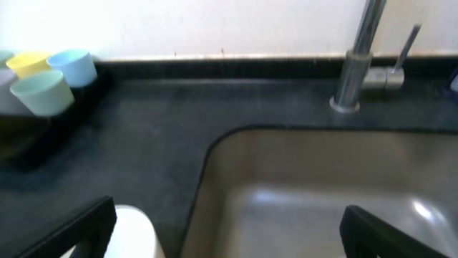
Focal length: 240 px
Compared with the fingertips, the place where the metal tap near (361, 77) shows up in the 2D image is higher.
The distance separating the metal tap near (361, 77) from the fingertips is 349 mm.
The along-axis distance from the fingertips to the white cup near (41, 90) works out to 274 mm.
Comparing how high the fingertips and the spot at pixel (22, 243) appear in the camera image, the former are higher.
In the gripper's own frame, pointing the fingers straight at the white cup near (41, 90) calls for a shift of 296 mm left and 40 mm down.
